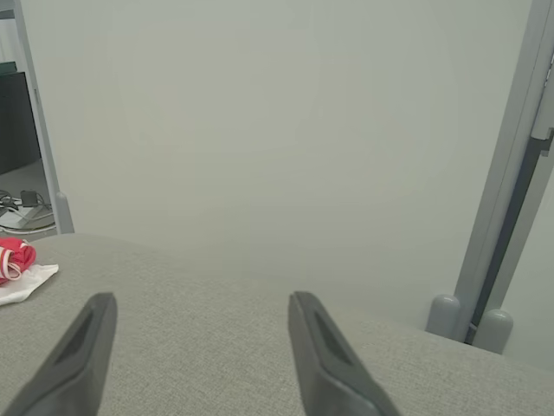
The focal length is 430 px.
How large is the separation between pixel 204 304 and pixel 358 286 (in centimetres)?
41.8

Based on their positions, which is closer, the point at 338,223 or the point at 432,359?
the point at 432,359

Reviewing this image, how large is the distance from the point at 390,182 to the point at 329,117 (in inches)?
5.42

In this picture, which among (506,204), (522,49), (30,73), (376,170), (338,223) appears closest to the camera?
(522,49)

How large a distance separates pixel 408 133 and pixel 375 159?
5.9cm

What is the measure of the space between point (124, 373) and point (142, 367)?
1.6 centimetres

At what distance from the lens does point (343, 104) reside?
701mm

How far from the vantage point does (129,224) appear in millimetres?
1033

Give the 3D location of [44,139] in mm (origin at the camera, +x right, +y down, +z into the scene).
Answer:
(-609, -185, 1064)

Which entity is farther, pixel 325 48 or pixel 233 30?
pixel 233 30

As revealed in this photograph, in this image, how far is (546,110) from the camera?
1.945ft

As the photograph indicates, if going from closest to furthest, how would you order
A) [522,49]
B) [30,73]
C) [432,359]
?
[432,359] → [522,49] → [30,73]

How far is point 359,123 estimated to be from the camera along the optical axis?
27.43 inches

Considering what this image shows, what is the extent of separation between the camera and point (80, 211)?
110.7 centimetres

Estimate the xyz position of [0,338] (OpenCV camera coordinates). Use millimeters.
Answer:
(-260, 121, 352)

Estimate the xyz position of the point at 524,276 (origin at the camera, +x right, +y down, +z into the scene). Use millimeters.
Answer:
(340, 99, 658)

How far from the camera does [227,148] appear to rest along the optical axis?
82.3 centimetres

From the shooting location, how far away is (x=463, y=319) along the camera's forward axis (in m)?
0.722

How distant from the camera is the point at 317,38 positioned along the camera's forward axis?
2.257 ft

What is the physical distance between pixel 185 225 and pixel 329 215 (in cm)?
33.7

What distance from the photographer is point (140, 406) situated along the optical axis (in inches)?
11.34

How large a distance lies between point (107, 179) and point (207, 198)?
30.4 cm

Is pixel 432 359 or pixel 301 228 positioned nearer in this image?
pixel 432 359
